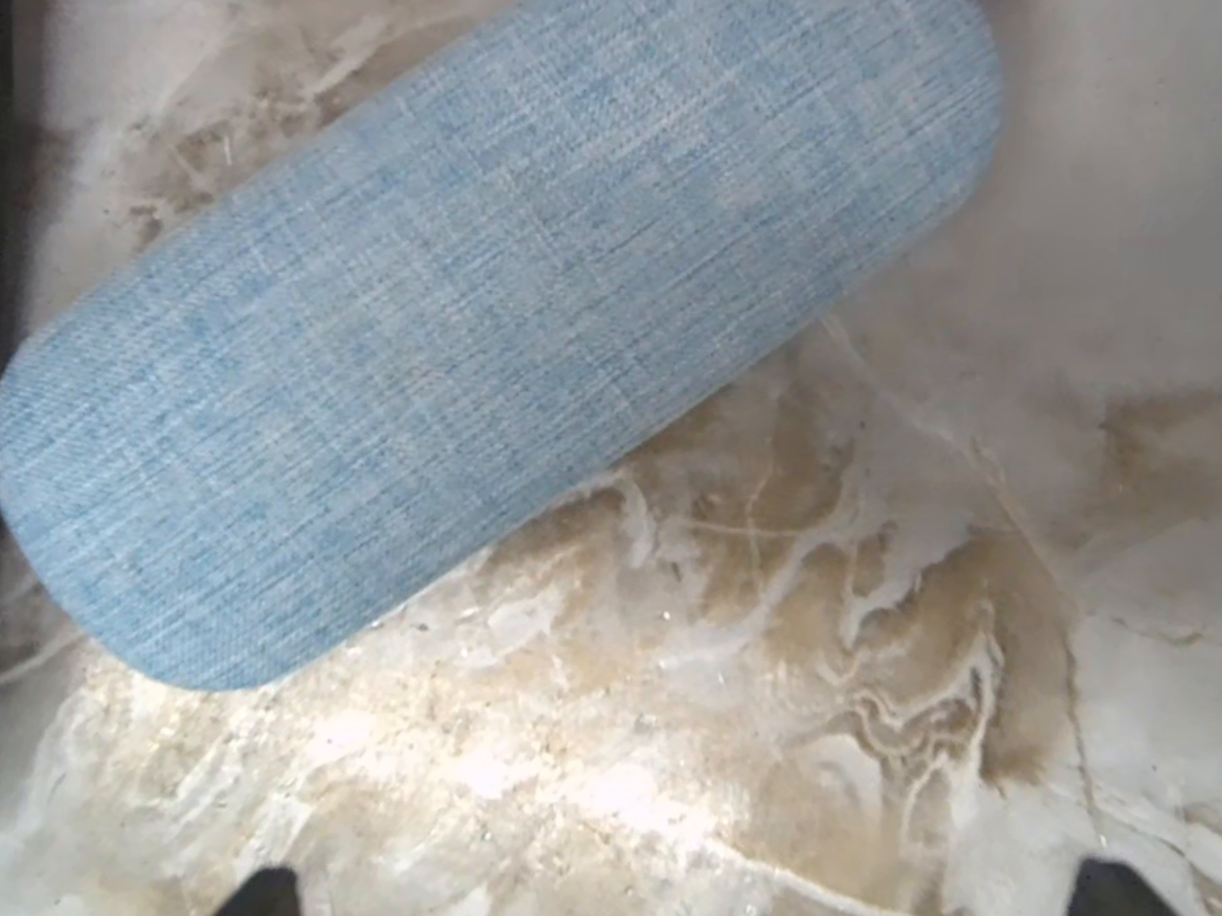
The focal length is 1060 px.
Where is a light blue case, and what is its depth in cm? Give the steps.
Pixel: (596, 206)
Edges: (380, 95), (622, 454)
Size in pixels = sqrt((622 - 380)**2 + (454 - 95)**2) = 433 px
Real size ~ 5.8 cm
Depth = focal length * real size / size in pixels = 1060 * 5.8 / 433 = 14.2 cm
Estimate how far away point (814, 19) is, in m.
0.152
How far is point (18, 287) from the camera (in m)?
0.177
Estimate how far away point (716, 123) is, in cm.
14.9
